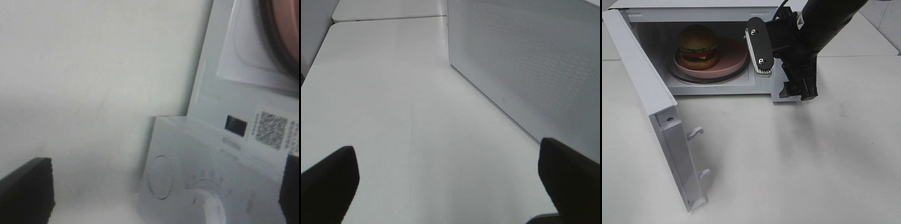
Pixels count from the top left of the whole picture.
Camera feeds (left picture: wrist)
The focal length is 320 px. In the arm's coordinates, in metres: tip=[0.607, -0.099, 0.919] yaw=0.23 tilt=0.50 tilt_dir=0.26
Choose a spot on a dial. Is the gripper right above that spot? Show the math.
Dial: at (209, 217)
Going straight down, the gripper lands at: (63, 72)
Error right in the image ≈ 0.056 m
Error up in the image ≈ -0.071 m
Image right, in the arm's axes = (cos(yaw), sin(yaw)) = (cos(0.23), sin(0.23)) = (0.974, 0.228)
Image up, in the arm's axes = (-sin(yaw), cos(yaw)) = (-0.228, 0.974)
Move = error right * image right + error up * image up = 0.056 * (0.974, 0.228) + (-0.071) * (-0.228, 0.974) = (0.071, -0.056) m
New position = tip + move = (0.607, -0.099) + (0.071, -0.056) = (0.678, -0.155) m
Distance to move = sqrt(0.071^2 + (-0.056)^2) = 0.090 m
Lined up (within 0.02 m)? 0.090 >= 0.02, so no
